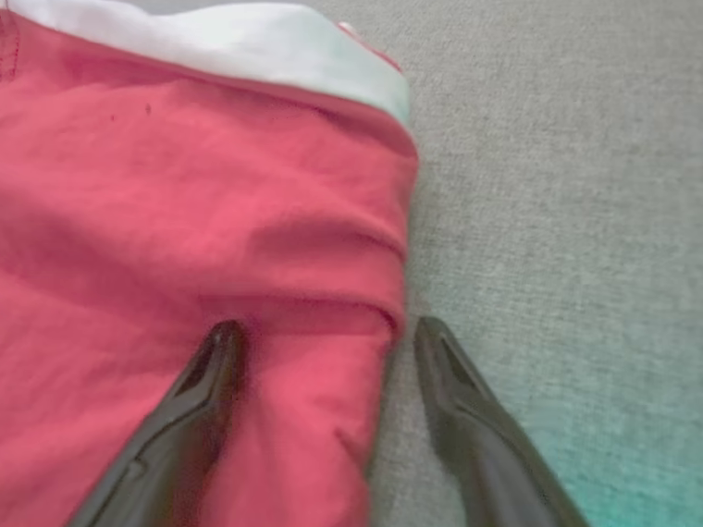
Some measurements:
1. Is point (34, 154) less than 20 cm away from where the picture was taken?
yep
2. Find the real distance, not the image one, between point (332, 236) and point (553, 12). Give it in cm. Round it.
15 cm
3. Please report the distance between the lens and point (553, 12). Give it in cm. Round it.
18 cm
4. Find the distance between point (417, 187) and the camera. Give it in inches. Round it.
5 in
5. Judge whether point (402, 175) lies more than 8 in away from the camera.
nope
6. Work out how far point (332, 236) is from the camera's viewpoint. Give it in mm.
93 mm
